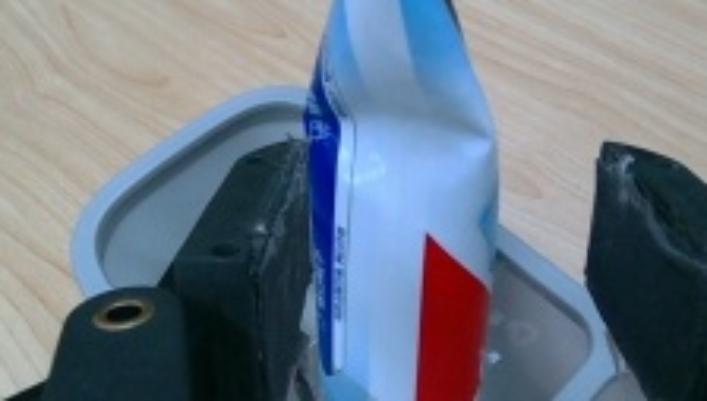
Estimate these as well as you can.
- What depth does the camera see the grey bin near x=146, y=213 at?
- Roughly 17.4 centimetres
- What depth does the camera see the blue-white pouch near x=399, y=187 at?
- Roughly 13.4 centimetres
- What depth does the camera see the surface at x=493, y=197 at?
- Roughly 13.3 centimetres
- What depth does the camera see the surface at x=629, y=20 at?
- Roughly 34.7 centimetres
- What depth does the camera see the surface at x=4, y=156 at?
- Roughly 33.5 centimetres
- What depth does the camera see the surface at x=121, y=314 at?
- Roughly 7.3 centimetres
